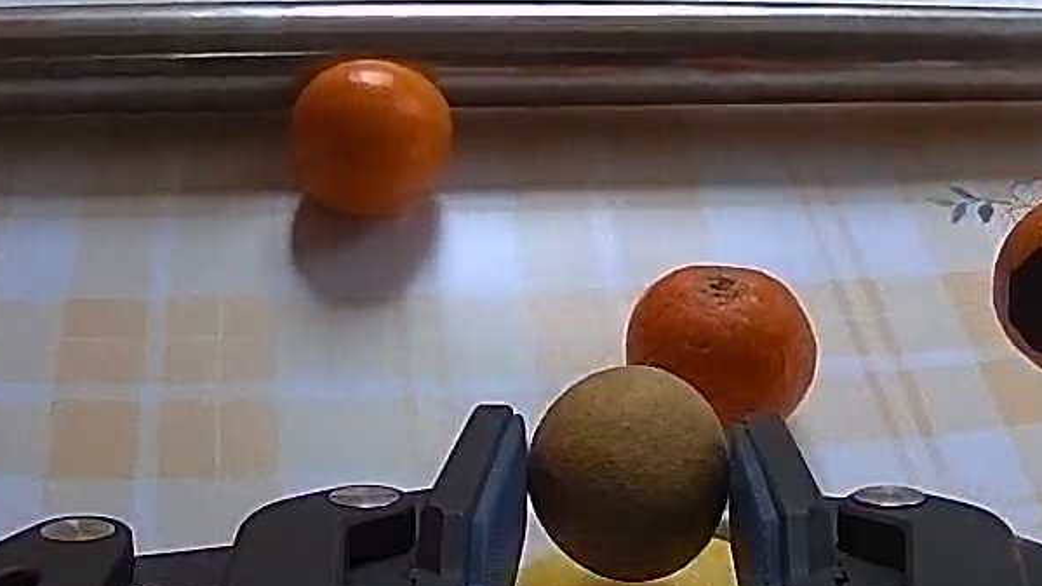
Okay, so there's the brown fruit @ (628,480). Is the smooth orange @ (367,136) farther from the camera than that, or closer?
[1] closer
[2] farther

2

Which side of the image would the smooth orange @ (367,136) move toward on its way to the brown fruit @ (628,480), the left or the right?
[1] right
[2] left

1

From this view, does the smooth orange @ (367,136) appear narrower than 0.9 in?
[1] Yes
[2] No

2

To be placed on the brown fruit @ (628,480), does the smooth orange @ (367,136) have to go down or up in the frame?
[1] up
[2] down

2

